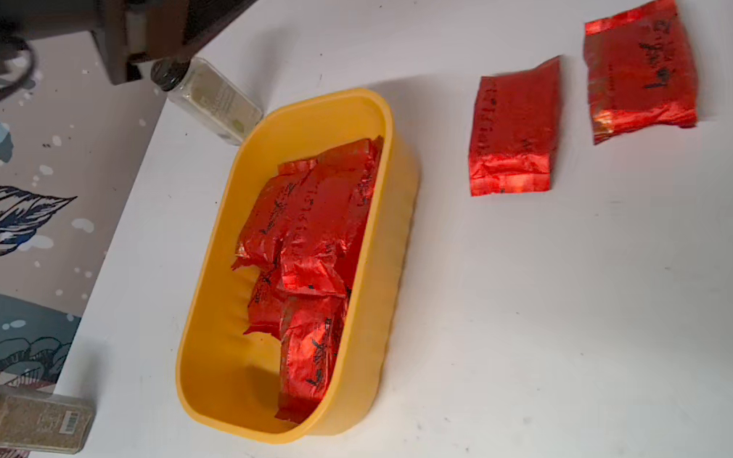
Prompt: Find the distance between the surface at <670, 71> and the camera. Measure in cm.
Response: 29.7 cm

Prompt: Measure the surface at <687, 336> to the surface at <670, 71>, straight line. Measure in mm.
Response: 144 mm

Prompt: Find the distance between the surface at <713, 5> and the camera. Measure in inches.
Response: 12.7 in

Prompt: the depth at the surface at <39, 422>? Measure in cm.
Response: 47.4 cm

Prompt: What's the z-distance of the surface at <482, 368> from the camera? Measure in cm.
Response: 30.6 cm

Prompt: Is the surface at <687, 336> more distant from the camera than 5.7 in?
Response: yes

